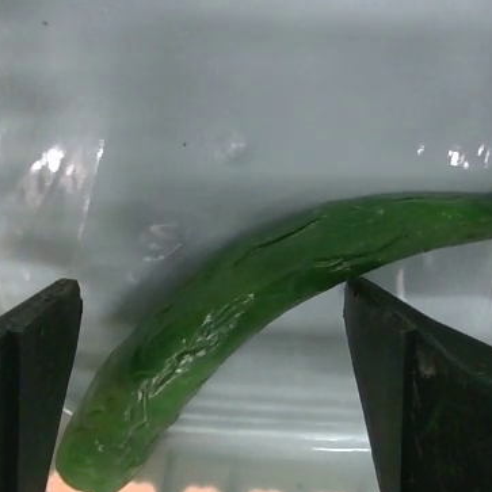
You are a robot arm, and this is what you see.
<question>How should I move, left or right, to get my gripper in line with the long green vegetable at (301, 255)?</question>
<answer>Right.</answer>
